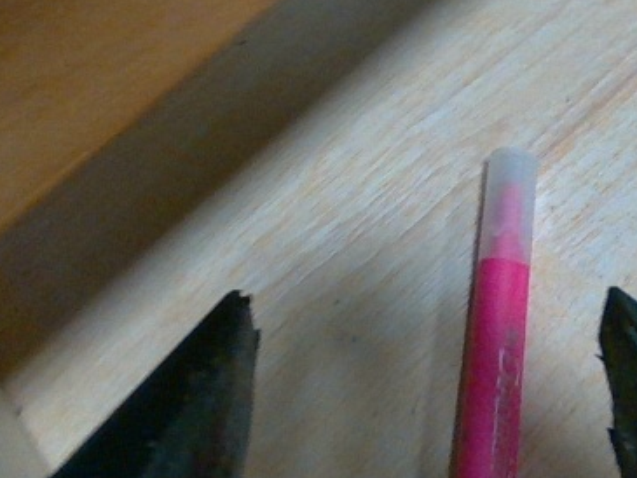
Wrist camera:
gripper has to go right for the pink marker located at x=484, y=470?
yes

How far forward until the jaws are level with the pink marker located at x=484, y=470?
I'd say 33 mm.

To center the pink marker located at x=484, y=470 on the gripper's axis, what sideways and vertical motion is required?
The gripper should go 23 mm to the right and 79 mm down.

